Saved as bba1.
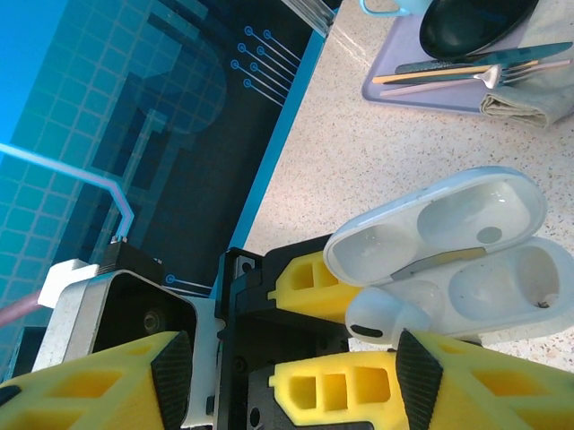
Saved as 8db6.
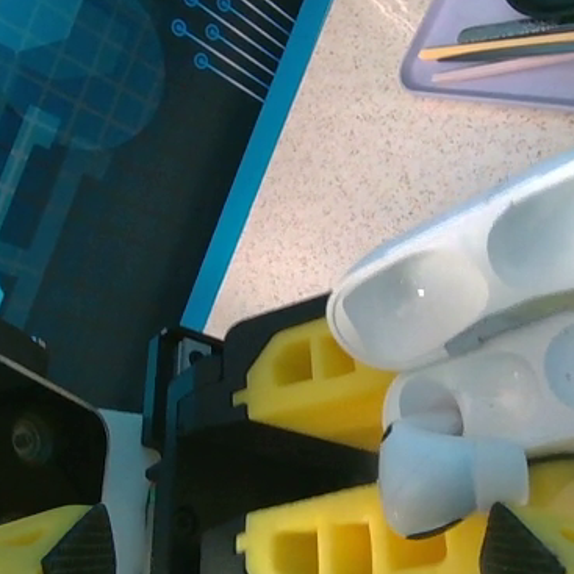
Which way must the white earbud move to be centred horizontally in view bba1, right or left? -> left
